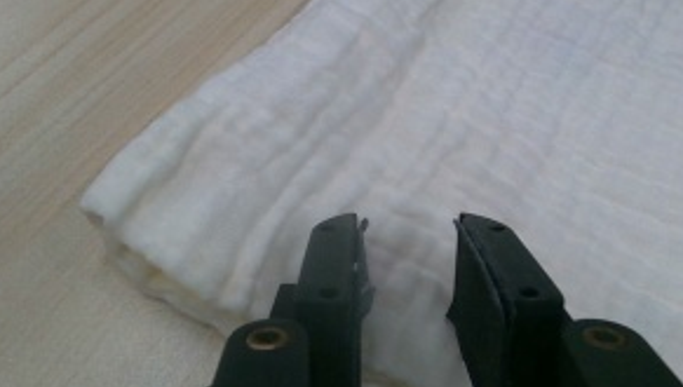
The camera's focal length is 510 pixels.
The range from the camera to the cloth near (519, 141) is 13.0 cm.
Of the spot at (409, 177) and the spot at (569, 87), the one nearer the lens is the spot at (409, 177).
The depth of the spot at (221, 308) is 8.9 cm.
